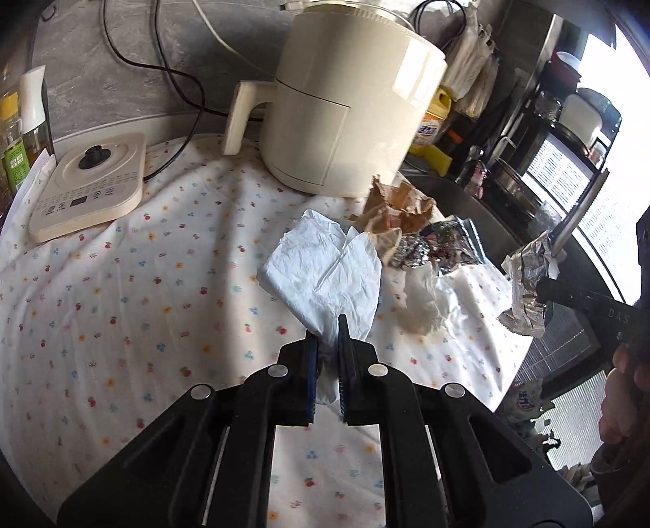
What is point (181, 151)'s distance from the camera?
0.942ft

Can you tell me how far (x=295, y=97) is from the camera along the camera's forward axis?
246 millimetres

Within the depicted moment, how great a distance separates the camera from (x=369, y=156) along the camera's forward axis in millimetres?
300

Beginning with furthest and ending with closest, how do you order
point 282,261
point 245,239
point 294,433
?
point 245,239
point 294,433
point 282,261

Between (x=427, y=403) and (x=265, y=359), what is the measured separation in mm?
135

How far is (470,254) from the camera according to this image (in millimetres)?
270

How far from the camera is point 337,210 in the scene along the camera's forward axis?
32.9cm

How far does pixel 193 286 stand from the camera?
195mm

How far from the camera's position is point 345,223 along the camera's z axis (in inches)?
12.41

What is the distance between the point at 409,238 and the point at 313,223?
17.1 centimetres

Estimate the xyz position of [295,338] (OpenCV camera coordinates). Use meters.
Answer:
(-0.024, 0.064, 0.196)

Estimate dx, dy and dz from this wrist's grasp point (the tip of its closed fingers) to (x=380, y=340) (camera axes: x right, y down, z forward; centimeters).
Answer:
(5.1, 3.8, 8.4)

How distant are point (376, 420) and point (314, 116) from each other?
0.282m

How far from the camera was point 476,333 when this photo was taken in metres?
0.251

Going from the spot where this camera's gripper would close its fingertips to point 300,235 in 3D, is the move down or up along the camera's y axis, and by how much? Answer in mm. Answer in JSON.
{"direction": "up", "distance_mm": 48}

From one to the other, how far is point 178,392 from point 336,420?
116mm

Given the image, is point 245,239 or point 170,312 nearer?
point 170,312

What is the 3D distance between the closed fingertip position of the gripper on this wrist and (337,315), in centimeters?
1.2

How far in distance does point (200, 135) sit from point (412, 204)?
34.1 centimetres

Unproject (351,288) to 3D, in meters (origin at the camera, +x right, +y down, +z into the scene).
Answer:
(0.015, 0.016, 0.138)

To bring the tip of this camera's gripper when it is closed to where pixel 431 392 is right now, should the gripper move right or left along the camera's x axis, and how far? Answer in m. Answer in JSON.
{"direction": "right", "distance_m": 0.037}

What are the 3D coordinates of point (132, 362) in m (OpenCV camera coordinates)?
(-0.143, 0.077, 0.134)

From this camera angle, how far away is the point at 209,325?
176 mm

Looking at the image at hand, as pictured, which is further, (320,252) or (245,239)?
(245,239)

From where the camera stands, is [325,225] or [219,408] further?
[325,225]

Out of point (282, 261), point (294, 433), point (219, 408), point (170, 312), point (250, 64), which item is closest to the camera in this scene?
point (219, 408)

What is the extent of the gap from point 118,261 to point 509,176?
0.830 meters
